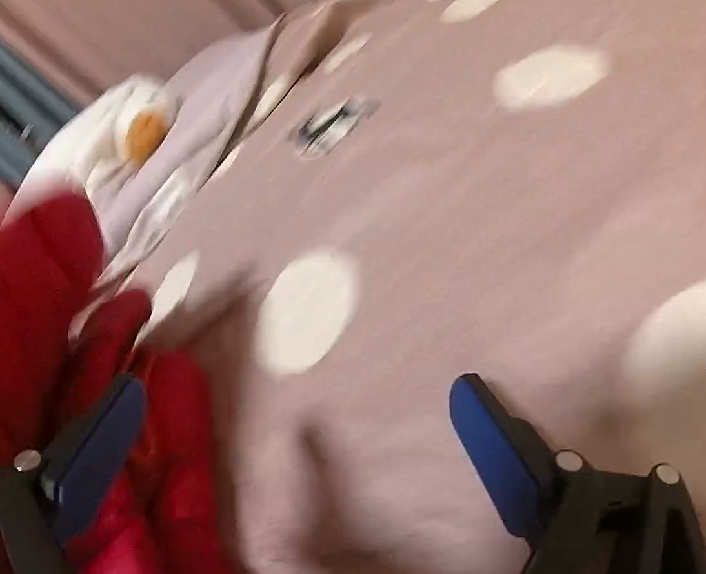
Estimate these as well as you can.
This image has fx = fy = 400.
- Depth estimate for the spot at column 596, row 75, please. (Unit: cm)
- 15.8 cm
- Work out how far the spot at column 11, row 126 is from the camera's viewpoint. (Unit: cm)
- 88.1 cm
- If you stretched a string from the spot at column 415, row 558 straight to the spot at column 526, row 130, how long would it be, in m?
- 0.184 m
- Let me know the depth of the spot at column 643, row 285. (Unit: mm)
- 104 mm
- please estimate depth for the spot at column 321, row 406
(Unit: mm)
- 157 mm
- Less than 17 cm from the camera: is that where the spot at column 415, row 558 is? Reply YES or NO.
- YES
